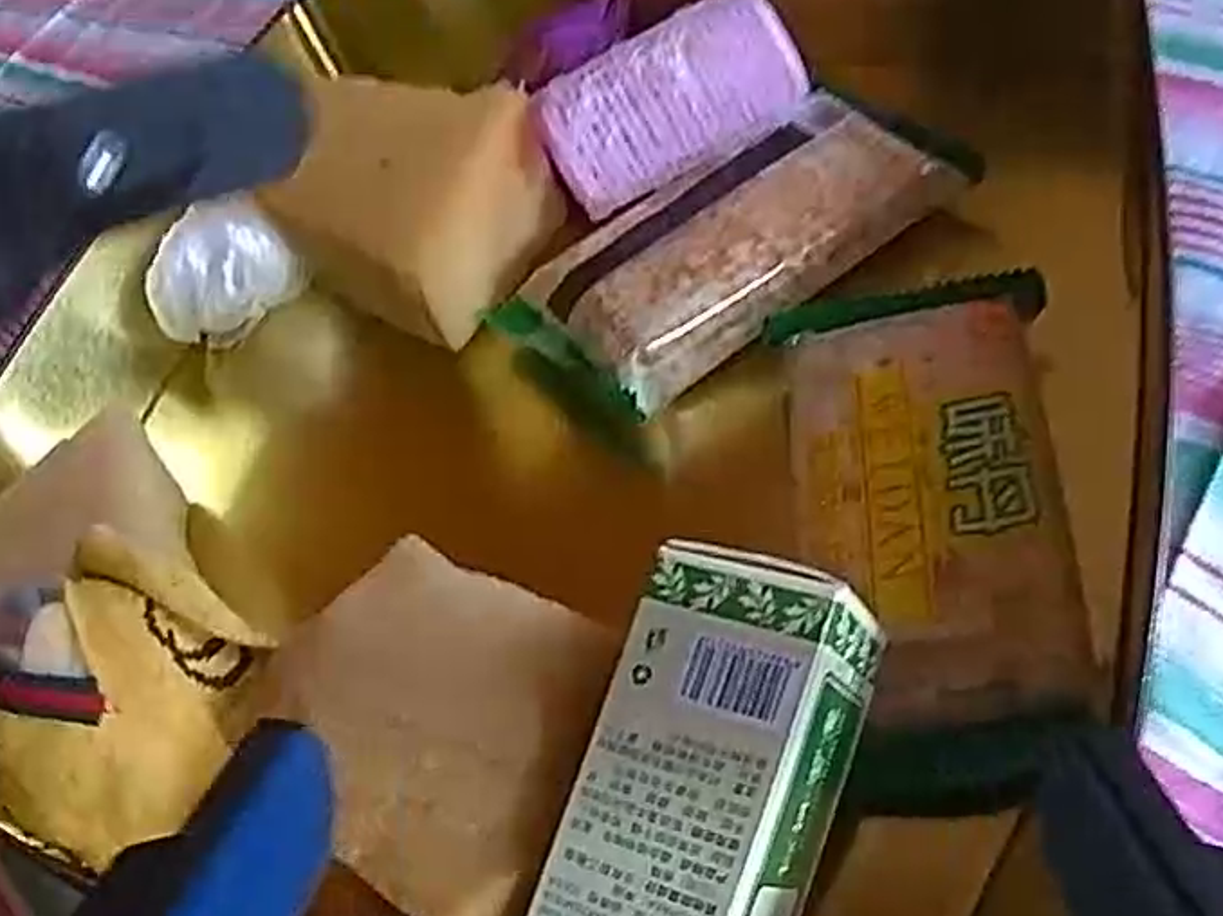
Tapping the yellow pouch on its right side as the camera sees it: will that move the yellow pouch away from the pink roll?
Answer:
yes
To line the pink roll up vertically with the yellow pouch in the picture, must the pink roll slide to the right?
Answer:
no
